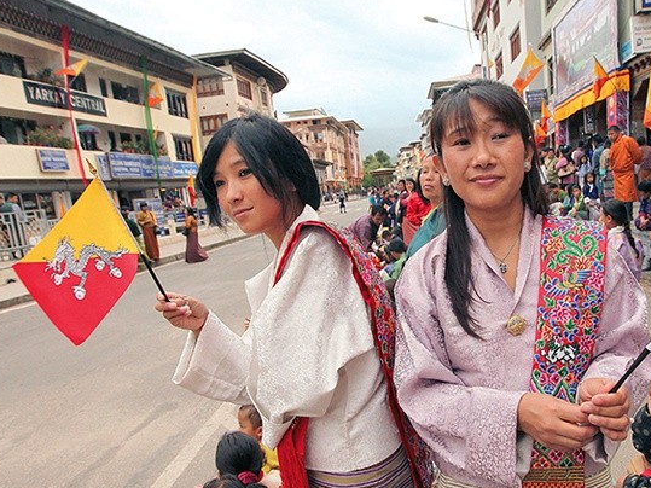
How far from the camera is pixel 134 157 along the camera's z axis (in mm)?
21474

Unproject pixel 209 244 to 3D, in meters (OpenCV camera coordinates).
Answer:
(-4.14, 0.02, 16.27)

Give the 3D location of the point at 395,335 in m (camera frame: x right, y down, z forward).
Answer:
(0.18, 0.23, 1.14)

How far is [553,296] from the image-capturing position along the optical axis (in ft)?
3.29

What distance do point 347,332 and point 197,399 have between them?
297 cm

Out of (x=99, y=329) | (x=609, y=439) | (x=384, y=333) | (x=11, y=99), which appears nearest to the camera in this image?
(x=609, y=439)

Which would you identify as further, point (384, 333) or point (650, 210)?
point (650, 210)

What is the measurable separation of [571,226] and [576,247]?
7cm

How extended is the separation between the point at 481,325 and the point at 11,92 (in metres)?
19.7

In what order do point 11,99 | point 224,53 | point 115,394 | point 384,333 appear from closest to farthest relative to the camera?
point 384,333, point 115,394, point 11,99, point 224,53

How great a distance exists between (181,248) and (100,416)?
12668 mm

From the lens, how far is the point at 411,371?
1.00 meters

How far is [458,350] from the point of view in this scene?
1049 mm

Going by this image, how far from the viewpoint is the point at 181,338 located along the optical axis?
5.10 m

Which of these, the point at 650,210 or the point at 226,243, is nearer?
the point at 650,210

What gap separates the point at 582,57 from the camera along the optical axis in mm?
13593

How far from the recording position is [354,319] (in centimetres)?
106

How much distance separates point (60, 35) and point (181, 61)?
7.15 m

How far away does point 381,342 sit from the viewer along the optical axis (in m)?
1.09

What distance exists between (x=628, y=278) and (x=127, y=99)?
25.7 meters

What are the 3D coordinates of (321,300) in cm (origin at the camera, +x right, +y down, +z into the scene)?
(-1, 13, 103)

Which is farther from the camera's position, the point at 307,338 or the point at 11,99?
the point at 11,99

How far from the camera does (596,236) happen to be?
3.44 ft
